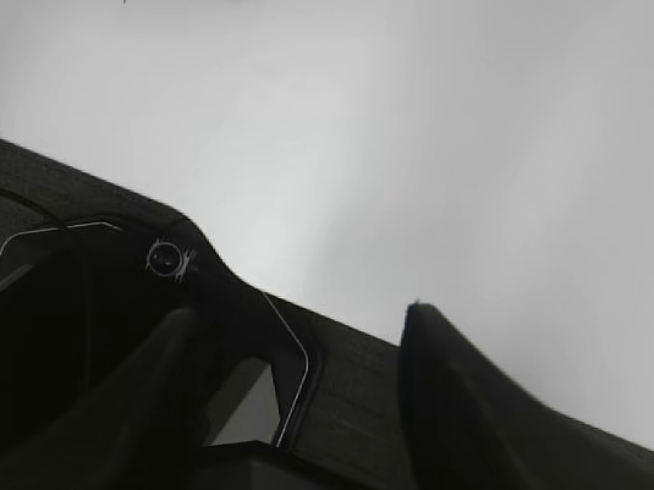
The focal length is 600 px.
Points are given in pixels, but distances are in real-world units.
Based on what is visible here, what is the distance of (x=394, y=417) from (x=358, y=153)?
855 millimetres

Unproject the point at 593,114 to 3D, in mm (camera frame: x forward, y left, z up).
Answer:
(305, -133, 66)

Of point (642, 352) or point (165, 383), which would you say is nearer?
point (165, 383)

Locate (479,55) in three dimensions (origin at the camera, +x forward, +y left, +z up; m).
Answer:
(0.307, -0.078, 0.096)

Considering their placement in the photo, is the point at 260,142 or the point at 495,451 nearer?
the point at 495,451

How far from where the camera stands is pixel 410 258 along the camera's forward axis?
0.32 meters

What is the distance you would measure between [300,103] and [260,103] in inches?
0.82

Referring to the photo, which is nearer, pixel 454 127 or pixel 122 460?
pixel 122 460

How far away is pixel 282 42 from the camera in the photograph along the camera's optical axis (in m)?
0.31

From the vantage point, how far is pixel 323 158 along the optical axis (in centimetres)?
31.5

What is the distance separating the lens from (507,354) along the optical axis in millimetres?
314

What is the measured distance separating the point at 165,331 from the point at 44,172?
3.881ft

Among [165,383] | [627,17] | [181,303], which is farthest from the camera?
[181,303]

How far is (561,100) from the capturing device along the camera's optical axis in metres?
0.31

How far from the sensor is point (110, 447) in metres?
0.07

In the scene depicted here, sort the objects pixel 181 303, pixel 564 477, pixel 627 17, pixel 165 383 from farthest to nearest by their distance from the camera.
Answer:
pixel 181 303 > pixel 627 17 > pixel 165 383 > pixel 564 477

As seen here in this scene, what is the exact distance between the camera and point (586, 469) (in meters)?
0.07

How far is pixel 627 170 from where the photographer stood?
1.003 ft

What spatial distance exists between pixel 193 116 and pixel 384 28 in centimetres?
11.0

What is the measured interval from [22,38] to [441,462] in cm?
32.7

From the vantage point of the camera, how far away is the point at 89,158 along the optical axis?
12.75 inches

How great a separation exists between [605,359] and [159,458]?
0.914 feet

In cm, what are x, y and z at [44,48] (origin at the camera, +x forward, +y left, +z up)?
(32.2, 15.4, 10.7)
